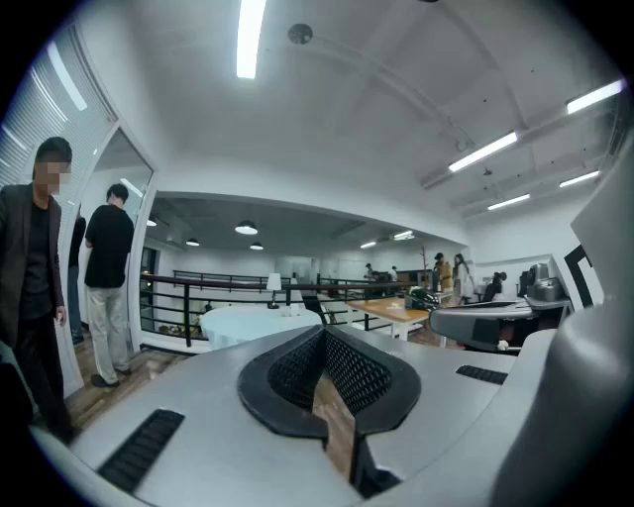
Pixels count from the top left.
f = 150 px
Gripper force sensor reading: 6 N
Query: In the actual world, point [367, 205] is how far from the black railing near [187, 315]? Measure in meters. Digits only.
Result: 3.16
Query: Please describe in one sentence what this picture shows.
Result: The picture is a wide-angle view of a bright indoor space with white walls, dark railings, tables and several people, with grey and black equipment in the foreground.
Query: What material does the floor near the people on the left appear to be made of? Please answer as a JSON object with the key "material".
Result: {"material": "wood or a wood-look covering"}
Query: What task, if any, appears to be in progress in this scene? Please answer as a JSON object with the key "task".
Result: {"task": "no clear manipulation task is visible; people are standing about in an indoor space"}
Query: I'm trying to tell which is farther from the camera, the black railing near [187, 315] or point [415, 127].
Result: point [415, 127]
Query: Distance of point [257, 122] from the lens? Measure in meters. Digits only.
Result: 2.00
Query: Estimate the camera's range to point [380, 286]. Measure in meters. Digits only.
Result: 2.48
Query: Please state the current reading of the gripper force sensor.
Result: The gripper force sensor reads 6 N.
